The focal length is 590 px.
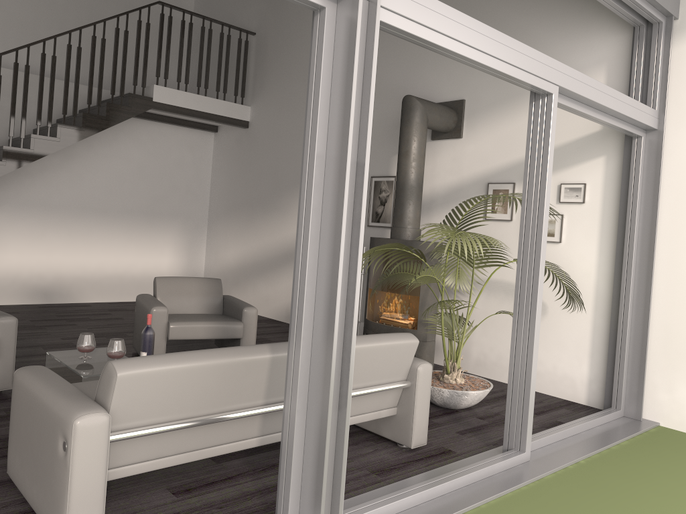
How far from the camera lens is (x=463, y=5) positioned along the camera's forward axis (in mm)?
5993

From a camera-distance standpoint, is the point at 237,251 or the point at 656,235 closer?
the point at 656,235

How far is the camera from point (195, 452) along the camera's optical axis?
2674 millimetres

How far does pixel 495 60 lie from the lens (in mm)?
3019

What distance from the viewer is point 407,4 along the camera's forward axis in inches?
100

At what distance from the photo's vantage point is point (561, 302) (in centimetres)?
508

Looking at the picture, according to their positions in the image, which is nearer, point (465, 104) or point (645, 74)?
point (645, 74)

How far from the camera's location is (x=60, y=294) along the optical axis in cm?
807

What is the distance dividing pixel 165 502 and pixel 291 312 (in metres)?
1.07

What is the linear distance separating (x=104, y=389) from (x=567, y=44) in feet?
15.2

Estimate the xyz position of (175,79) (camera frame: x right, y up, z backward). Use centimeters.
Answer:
(-285, 262, -1008)

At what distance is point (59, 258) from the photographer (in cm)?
804

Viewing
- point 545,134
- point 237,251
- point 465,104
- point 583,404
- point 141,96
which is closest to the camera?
point 545,134

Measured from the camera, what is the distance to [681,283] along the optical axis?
4.39 m

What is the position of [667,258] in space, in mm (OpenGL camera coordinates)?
(2446, -181, -4474)

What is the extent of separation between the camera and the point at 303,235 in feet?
7.83

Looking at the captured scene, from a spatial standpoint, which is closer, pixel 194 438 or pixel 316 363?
pixel 316 363

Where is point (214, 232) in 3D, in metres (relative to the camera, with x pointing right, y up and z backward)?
(-2.03, 0.02, -9.36)

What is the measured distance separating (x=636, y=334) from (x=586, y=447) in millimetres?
1168

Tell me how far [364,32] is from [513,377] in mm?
2216

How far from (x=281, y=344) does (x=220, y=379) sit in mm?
367

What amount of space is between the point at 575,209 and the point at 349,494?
3232 millimetres

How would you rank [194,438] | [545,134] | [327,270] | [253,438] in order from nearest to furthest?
[327,270], [194,438], [253,438], [545,134]
